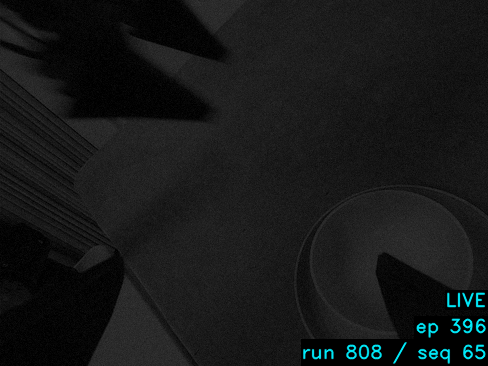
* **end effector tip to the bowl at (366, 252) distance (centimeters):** 27.9
